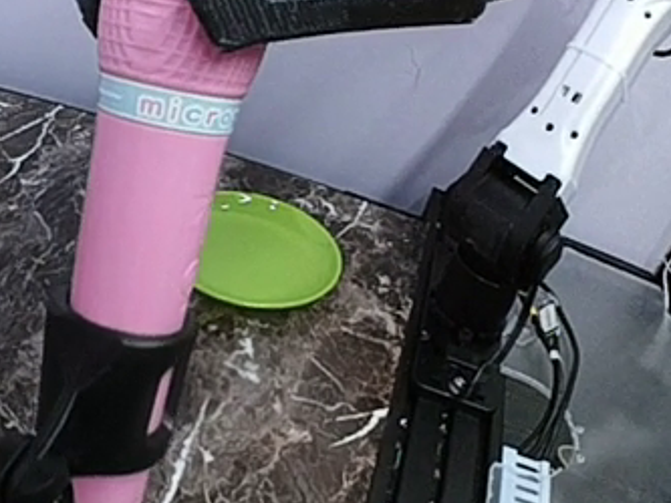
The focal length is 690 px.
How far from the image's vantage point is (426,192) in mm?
765

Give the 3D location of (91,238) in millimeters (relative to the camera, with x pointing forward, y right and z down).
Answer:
(167, -61, -4)

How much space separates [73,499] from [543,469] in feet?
1.272

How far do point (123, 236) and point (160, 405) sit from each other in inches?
1.99

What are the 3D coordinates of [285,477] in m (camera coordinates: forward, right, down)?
(0.406, -0.029, 0.138)

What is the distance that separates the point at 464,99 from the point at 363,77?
0.349 ft

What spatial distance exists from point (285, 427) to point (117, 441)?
0.894 ft

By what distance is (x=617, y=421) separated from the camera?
53.2 centimetres

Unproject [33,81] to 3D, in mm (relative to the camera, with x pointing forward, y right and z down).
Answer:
(777, -362, -217)

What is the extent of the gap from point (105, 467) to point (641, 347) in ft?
1.903

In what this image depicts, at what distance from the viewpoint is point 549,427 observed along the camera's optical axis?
50.3 centimetres

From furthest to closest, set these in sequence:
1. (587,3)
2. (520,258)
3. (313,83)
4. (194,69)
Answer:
(313,83), (587,3), (520,258), (194,69)

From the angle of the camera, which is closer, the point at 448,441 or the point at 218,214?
the point at 448,441

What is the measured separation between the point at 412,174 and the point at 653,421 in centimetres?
36.3

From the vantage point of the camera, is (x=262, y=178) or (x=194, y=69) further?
(x=262, y=178)

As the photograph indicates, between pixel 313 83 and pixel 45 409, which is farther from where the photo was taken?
pixel 313 83

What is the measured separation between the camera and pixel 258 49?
16.5 cm

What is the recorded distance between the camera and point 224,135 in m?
0.169

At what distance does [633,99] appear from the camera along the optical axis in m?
0.658

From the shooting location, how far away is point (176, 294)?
0.177 m

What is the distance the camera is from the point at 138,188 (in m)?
0.161

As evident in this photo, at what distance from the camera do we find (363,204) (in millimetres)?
694

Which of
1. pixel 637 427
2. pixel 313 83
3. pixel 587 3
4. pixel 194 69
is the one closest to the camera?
pixel 194 69
